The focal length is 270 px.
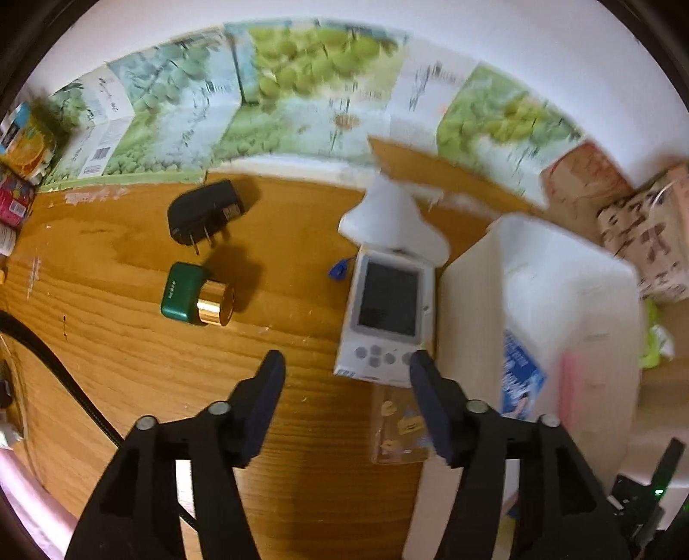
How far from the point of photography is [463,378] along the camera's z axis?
0.148 meters

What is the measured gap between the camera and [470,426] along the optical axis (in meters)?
0.069

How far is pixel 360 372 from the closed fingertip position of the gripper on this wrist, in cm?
3.1

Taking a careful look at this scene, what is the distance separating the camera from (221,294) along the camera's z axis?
0.156 metres

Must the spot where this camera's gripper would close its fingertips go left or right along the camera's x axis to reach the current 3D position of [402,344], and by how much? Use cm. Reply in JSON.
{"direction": "right", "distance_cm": 3.7}

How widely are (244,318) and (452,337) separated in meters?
0.151

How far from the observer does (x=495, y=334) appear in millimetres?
121

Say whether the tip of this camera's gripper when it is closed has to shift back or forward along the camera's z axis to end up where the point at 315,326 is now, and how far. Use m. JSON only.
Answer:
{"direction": "forward", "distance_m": 0.061}

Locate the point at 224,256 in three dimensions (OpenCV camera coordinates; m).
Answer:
(-0.095, -0.025, 0.192)

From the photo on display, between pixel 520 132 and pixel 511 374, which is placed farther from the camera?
pixel 520 132

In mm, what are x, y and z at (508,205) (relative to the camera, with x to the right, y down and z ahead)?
(181, -92, 243)

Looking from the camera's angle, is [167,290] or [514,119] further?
[514,119]

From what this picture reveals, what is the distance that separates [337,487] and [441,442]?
0.151 meters

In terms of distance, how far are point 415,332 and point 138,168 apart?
1.009ft

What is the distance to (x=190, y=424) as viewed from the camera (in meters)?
0.066

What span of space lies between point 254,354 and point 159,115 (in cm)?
30.1

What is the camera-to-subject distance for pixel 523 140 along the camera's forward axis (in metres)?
0.216

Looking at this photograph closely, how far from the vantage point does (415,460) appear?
15.3cm

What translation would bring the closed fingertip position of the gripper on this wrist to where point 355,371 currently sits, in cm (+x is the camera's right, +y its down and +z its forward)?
(0.6, 1.6, 2.4)

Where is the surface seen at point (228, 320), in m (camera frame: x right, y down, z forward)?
(-0.082, 0.022, 0.173)

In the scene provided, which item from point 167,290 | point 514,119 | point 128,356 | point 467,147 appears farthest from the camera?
point 467,147

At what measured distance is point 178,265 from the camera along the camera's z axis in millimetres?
149

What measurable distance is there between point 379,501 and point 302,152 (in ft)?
1.034

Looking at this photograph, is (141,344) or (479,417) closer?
(479,417)

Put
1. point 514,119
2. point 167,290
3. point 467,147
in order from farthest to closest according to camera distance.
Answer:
1. point 467,147
2. point 514,119
3. point 167,290

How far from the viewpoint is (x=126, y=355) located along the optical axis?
0.537ft

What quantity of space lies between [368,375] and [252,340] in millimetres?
88
